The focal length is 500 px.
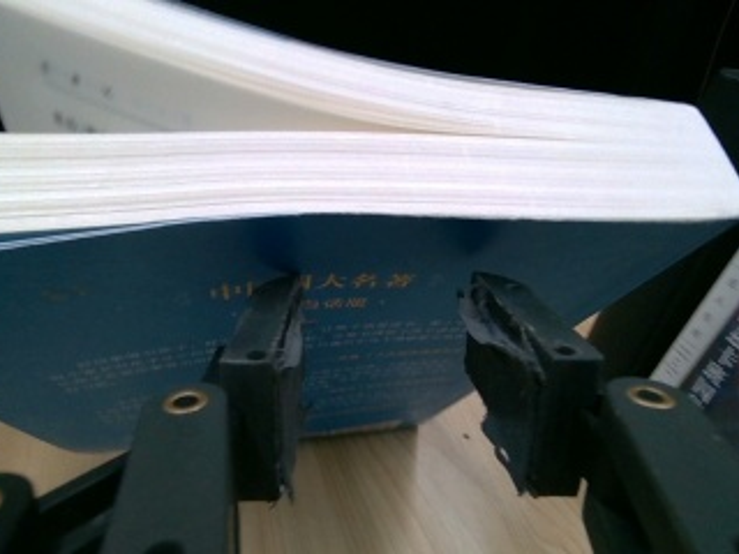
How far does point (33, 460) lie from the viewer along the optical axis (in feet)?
0.845

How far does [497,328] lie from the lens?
3.68 inches

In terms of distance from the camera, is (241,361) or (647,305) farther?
(647,305)

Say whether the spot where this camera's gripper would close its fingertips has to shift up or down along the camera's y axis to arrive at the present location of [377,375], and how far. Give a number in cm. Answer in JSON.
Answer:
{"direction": "down", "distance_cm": 3.4}

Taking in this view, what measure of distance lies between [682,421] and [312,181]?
3.15 inches

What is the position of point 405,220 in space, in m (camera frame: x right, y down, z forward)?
(0.008, -0.013, 0.114)

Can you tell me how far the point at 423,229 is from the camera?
0.119 m

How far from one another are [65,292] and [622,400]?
0.113 metres

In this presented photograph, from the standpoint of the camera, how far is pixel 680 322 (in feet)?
0.867

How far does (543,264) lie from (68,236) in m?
0.116

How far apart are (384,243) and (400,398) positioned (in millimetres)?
144

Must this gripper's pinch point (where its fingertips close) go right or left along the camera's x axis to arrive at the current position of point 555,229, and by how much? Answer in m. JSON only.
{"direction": "right", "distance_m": 0.043}

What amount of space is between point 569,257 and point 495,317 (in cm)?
5.8

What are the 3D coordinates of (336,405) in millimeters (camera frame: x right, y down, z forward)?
(-16, 61, 239)

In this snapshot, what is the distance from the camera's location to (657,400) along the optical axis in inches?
2.73

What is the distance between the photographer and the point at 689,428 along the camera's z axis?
6.3 centimetres

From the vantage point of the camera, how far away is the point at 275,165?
112mm

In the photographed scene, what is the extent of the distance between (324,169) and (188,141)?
0.103ft

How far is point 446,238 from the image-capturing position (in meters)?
0.117

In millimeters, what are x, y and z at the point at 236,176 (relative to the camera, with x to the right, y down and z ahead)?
(-29, -22, 108)

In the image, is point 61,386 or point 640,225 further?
point 61,386

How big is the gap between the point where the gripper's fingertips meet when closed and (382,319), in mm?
49

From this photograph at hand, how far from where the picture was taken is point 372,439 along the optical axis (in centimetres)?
30.0

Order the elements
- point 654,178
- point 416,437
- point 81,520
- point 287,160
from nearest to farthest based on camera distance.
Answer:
point 81,520 < point 287,160 < point 654,178 < point 416,437

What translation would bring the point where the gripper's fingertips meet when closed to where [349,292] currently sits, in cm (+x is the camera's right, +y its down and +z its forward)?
(-0.8, -0.2, 2.8)

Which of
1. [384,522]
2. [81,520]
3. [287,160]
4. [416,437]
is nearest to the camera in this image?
[81,520]

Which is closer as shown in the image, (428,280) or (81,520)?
(81,520)
